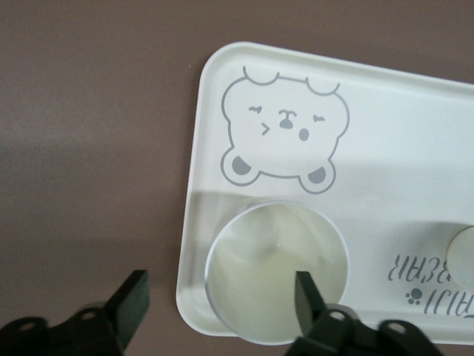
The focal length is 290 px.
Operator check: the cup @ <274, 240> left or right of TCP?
The cup @ <274, 240> lies to the gripper's right.
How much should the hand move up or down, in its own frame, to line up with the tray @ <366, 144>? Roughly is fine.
The gripper's vertical error to the tray @ <366, 144>, expressed in its own frame, is 9 cm up.
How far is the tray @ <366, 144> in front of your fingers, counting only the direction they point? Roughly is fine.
Measured along the approach axis, the fingertips are short of the tray @ <366, 144> by 8 cm.
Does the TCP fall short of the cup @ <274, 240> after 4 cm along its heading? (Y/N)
Y
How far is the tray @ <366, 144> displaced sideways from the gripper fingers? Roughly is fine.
The sideways correction needed to align the end effector with the tray @ <366, 144> is 11 cm right.
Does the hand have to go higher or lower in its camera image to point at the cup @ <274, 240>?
To line up on the cup @ <274, 240>, the camera view shows the gripper should go up.
